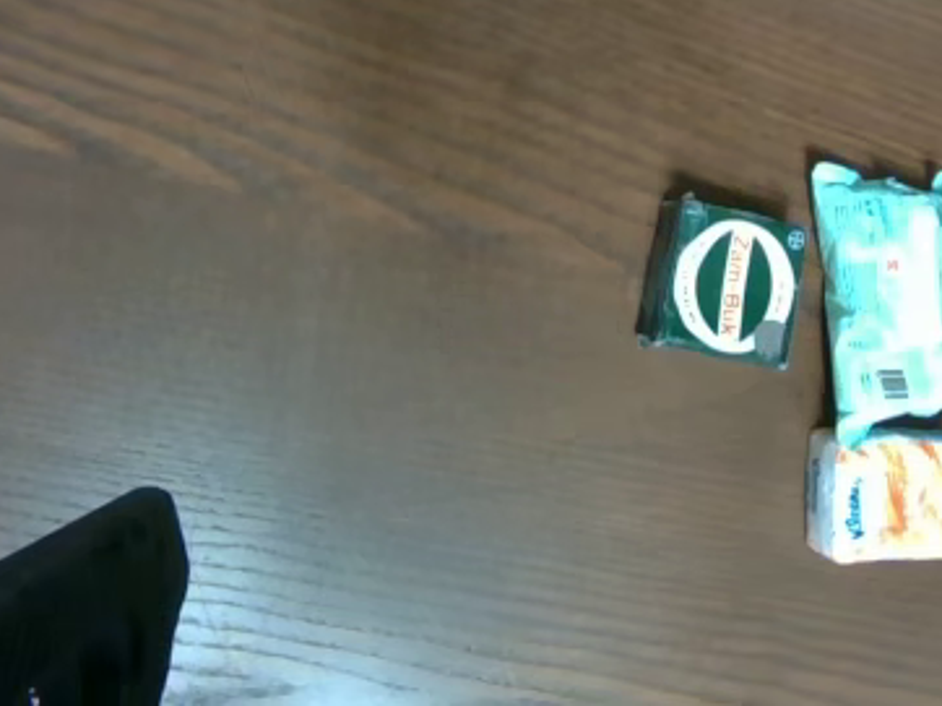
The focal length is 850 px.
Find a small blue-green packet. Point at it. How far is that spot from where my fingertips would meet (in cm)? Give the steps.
Where the fingertips would meet: pixel (573, 538), depth ≈ 9.5 cm
Small blue-green packet: pixel (901, 311), depth ≈ 37.4 cm
Forward = object depth − fingertip depth = 37.4 − 9.5 = 27.9 cm
Right of the fingertips ≈ 14.2 cm
Down from the fingertips ≈ -0.2 cm
Straight-line distance = √(forward² + right² + down²) = √(27.9² + 14.2² + (-0.2)²) = 31.3 cm
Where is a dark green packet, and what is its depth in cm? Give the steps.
Position in the image: (727, 254)
Opposite edges: (649, 266), (798, 292)
Size in pixels = √((798 − 649)² + (292 − 266)²) = 151 px
Physical size ≈ 6.5 cm
Depth = focal length × physical size ÷ size in pixels = 850 × 6.5 ÷ 151 = 36.6 cm
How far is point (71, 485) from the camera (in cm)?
30.4
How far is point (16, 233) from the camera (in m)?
0.30
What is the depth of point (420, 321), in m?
0.34
